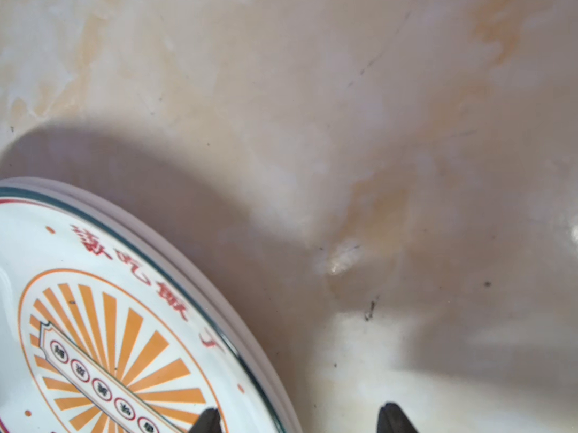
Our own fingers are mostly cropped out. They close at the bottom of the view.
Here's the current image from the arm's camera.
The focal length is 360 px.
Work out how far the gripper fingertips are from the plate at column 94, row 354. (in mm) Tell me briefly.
My estimate: 104 millimetres.
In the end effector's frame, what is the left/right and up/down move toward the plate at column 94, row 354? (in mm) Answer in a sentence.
It's 86 millimetres left and 28 millimetres down in the gripper's frame.
